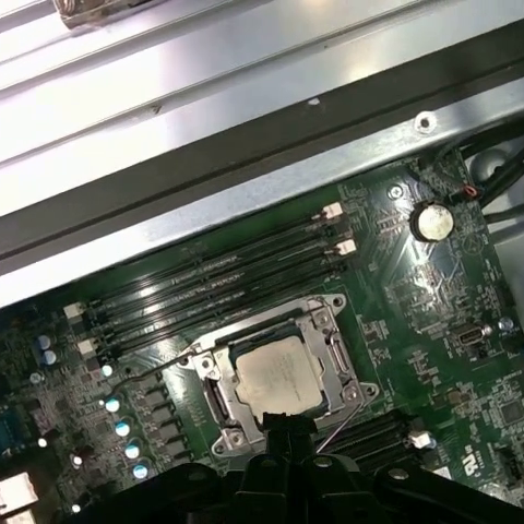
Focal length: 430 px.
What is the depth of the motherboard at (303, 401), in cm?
24.1
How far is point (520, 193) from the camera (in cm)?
26.6
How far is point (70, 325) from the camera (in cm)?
24.7
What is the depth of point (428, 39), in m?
0.263
